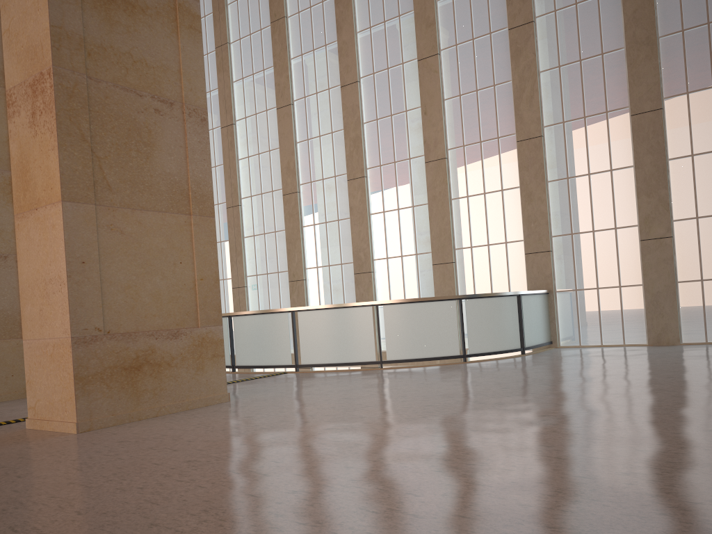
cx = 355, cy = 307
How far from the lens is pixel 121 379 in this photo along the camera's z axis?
32.6 ft

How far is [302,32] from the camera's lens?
951 inches

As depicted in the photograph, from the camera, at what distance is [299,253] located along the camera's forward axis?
24.5 metres

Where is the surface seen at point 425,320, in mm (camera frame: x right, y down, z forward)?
(1809, 351, 15925)

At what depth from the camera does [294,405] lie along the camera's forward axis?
1063 centimetres

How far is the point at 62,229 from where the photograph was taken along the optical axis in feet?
30.6

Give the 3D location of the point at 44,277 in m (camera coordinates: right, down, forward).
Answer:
(-4.89, -0.46, 9.67)

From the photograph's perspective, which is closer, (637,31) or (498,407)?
(498,407)

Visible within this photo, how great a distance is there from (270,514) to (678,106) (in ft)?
54.7

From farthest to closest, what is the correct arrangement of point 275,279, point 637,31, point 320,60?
point 275,279 > point 320,60 > point 637,31

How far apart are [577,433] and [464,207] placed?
14.4 metres

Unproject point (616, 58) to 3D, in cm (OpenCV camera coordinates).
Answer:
(740, -707, 1749)

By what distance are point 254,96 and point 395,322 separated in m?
14.5

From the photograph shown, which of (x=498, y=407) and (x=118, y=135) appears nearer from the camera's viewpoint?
(x=498, y=407)

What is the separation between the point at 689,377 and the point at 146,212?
9.73m

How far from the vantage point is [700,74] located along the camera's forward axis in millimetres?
16287

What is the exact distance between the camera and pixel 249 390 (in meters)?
13.3

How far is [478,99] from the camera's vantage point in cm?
1995

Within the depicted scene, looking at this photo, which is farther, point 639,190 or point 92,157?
point 639,190

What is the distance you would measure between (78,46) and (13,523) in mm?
7654

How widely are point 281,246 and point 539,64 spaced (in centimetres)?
1184

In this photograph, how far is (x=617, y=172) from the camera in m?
17.6

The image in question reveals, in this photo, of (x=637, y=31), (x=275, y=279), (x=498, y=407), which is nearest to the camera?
(x=498, y=407)
